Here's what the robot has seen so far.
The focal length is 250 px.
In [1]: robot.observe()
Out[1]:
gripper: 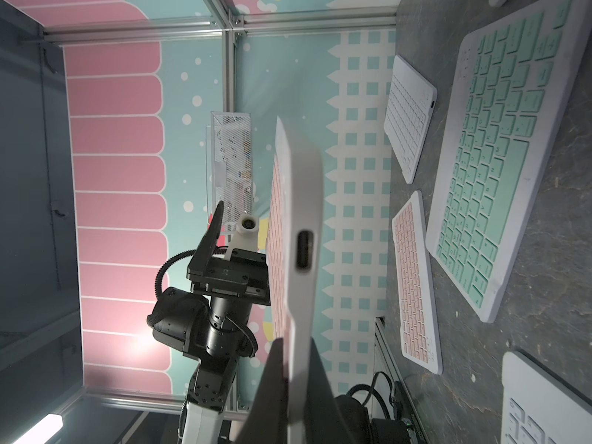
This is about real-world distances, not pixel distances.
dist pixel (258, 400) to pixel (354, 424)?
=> Approximately 419 mm
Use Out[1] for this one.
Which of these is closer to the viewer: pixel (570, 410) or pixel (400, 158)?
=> Pixel (570, 410)
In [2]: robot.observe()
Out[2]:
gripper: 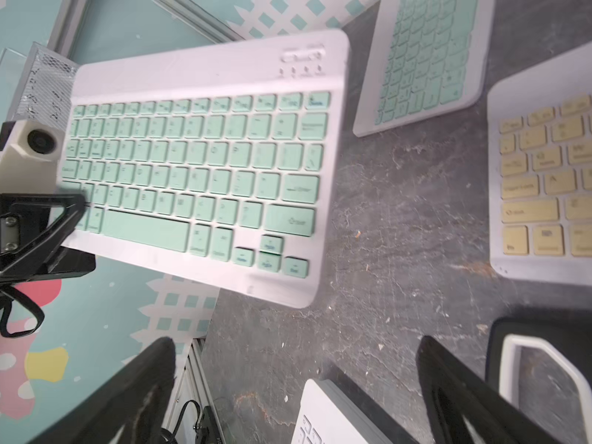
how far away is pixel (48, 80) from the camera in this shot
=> Approximately 409 mm
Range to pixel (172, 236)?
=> Approximately 167 mm
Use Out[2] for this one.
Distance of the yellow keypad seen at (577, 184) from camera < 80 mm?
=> No
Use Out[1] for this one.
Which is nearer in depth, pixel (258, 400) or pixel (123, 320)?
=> Pixel (258, 400)
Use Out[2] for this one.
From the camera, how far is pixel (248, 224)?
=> Approximately 147 mm
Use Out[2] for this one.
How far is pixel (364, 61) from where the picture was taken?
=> Approximately 378 mm
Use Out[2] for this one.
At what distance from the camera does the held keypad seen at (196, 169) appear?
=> Approximately 166 mm
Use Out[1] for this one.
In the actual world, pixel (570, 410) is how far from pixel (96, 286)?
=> Approximately 1019 mm
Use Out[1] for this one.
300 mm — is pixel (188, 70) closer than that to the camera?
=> No
